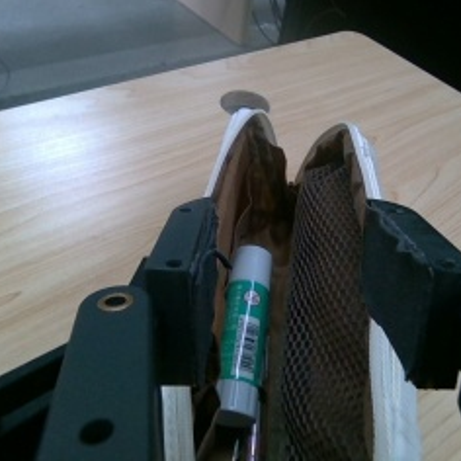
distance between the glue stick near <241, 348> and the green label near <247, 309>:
2 cm
